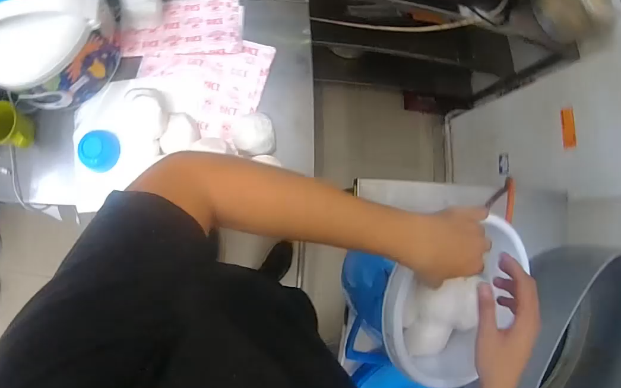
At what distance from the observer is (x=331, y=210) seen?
342mm

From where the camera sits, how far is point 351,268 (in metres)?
0.73

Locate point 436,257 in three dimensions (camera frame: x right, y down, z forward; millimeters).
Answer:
(137, 66, 371)

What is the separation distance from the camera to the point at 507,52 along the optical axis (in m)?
1.36

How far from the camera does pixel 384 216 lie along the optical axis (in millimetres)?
359

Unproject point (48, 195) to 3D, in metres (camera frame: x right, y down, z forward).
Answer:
(-0.553, 0.004, 0.634)

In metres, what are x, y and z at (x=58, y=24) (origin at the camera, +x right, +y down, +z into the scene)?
(-0.383, -0.278, 0.430)

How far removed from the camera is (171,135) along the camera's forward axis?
64.4 centimetres

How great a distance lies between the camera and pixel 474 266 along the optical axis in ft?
1.33

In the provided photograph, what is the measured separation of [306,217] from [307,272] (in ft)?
4.00

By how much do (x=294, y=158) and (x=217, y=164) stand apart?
0.42 meters

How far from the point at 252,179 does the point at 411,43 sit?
139.0cm

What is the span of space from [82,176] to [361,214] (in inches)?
23.48

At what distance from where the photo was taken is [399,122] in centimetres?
173.3

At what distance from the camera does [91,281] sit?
0.19m

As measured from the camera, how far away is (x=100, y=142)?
61.3cm
